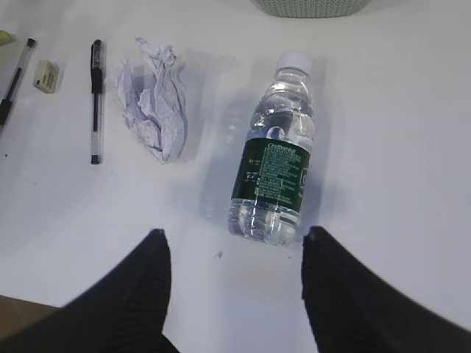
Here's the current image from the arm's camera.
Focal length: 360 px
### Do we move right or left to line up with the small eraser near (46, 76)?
left

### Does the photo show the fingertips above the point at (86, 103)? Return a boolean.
False

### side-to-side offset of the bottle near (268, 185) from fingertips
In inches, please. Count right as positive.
1.2

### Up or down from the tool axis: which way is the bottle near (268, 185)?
down

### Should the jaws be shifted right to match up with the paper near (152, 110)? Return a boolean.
False

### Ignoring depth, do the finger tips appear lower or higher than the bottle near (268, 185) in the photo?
Lower

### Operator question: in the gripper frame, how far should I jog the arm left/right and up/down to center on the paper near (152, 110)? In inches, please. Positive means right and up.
(-2.9, -1.0)

